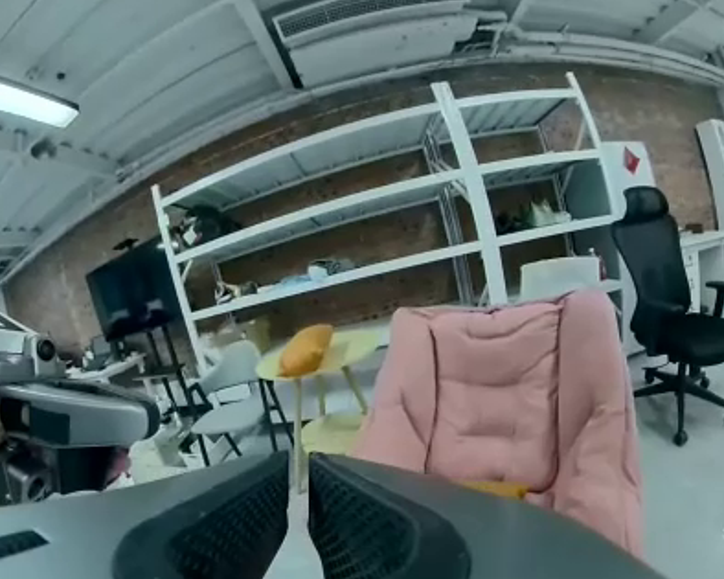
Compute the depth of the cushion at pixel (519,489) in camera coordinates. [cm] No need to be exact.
Somewhere near 54cm.
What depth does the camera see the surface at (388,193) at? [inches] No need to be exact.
Depth: 63in.
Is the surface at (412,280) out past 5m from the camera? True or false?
false
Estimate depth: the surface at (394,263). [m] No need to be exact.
Estimated at 1.65m.
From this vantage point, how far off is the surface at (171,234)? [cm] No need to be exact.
Depth: 168cm.
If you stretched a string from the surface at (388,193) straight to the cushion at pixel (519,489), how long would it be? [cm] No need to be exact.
About 148cm, straight-line.
